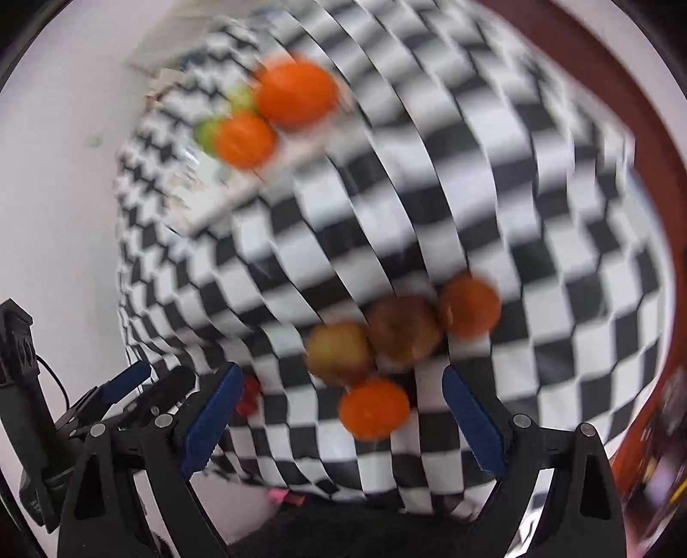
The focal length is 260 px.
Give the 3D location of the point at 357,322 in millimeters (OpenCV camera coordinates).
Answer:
(13, 28, 236)

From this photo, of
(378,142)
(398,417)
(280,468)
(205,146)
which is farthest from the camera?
(280,468)

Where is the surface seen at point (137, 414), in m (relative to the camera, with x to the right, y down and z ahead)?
(-0.110, 0.066, 0.099)

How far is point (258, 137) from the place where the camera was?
21.4 centimetres

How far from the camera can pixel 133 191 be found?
12.37 inches

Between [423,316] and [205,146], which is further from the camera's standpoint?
[205,146]

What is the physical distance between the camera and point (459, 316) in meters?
0.191

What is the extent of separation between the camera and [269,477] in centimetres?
29.2

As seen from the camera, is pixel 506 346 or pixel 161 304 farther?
pixel 161 304

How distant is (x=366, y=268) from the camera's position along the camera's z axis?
0.730 feet

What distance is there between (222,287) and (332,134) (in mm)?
186

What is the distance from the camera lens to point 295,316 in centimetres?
25.6

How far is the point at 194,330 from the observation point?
279 millimetres

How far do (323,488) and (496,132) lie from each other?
405mm

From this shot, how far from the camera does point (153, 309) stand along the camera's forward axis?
29.4cm

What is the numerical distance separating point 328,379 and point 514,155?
239 millimetres

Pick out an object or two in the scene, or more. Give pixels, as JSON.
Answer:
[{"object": "red-brown floor", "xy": [644, 129]}]

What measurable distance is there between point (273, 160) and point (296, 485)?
39.7 cm
